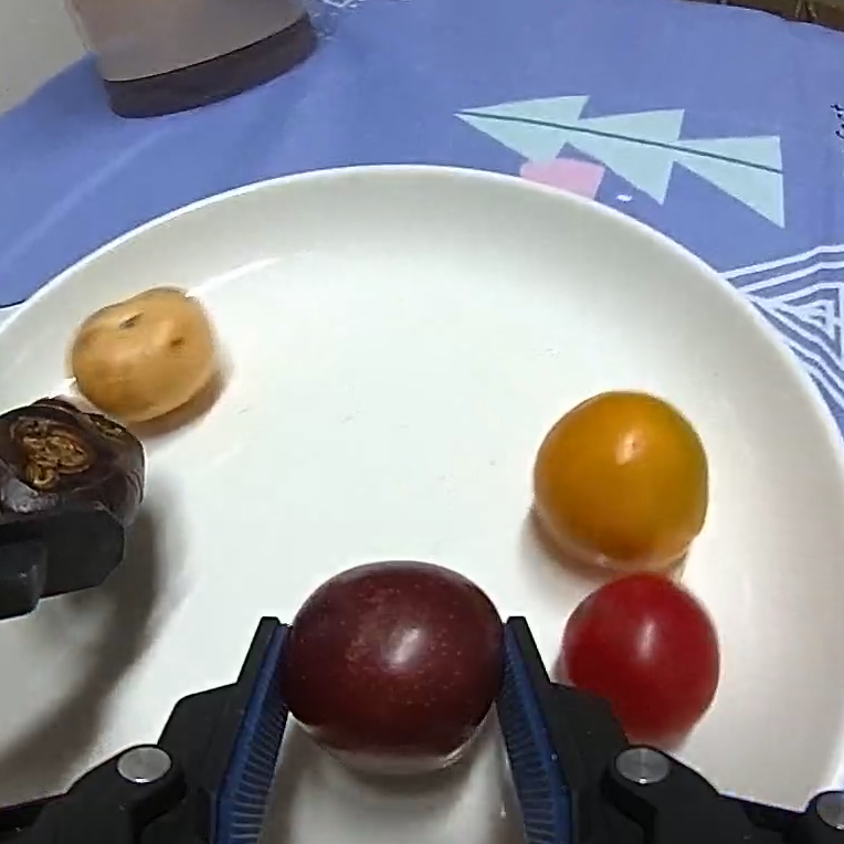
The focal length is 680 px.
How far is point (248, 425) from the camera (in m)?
0.194
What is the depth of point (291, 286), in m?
0.220
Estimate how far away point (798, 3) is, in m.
0.804
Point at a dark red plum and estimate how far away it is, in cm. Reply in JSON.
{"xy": [392, 657], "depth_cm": 10.0}
